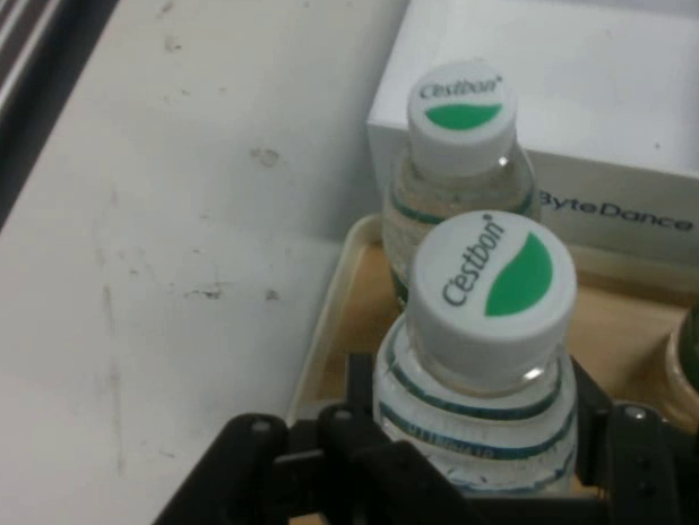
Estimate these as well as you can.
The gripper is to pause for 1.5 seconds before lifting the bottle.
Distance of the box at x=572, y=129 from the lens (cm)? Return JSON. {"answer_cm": 40.3}
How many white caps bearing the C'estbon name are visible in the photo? There are two white caps bearing the C'estbon name.
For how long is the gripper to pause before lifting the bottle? The gripper is to pause for 1.5 seconds.
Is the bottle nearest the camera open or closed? The bottle nearest the camera is closed.
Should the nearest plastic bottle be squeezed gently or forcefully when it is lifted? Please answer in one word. Gently
